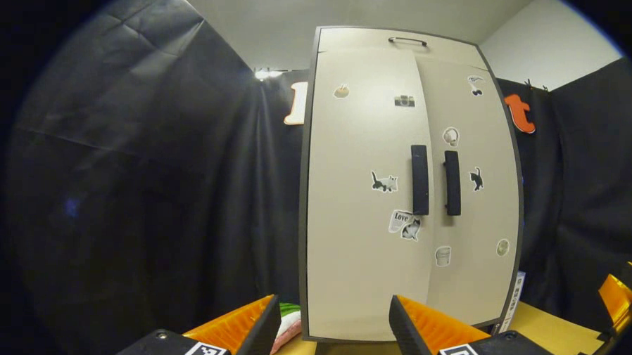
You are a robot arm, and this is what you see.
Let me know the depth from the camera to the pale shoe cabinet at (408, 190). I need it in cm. 36.2 cm
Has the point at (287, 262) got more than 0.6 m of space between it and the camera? yes
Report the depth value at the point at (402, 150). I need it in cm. 38.2 cm
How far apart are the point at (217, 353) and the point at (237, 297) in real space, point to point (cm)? 90.0 cm
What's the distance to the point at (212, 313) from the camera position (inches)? 24.6 in
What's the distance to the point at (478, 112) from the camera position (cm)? 41.1 cm
